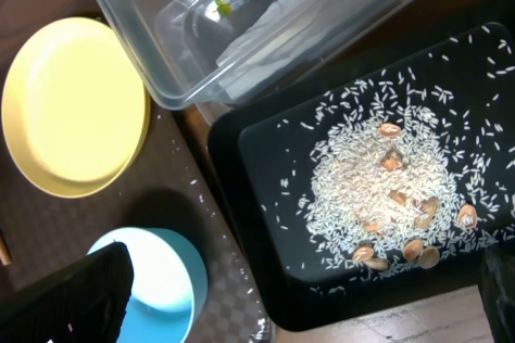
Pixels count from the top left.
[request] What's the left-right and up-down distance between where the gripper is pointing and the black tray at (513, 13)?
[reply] Right by 15.8 cm, then up by 5.3 cm
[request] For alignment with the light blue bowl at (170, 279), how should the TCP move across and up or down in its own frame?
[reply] Left by 13.1 cm, then down by 19.3 cm
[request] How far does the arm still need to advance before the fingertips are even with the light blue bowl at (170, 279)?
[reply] 18.8 cm
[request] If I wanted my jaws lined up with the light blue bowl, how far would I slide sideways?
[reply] Left by 13.1 cm
